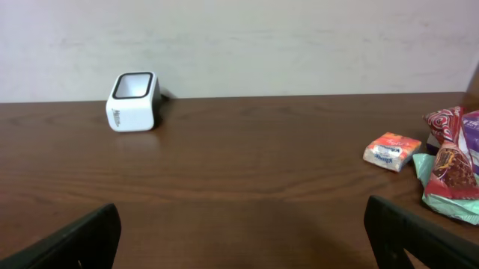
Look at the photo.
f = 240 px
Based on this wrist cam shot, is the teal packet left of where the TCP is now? No.
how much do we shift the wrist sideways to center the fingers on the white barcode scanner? 19.8cm left.
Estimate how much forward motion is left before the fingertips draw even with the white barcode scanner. 38.0cm.
